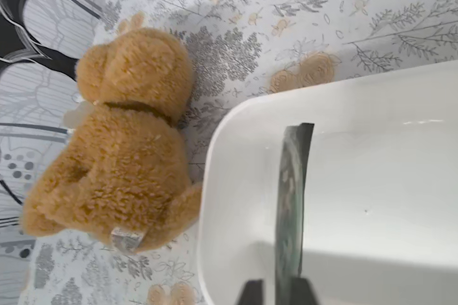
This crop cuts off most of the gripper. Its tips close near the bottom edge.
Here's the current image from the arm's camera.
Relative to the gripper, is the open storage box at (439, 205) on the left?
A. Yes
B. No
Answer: B. No
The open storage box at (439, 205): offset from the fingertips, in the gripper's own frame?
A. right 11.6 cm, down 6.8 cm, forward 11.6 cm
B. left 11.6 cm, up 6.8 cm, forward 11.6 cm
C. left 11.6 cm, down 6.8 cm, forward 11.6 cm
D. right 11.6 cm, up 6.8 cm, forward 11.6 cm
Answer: A. right 11.6 cm, down 6.8 cm, forward 11.6 cm
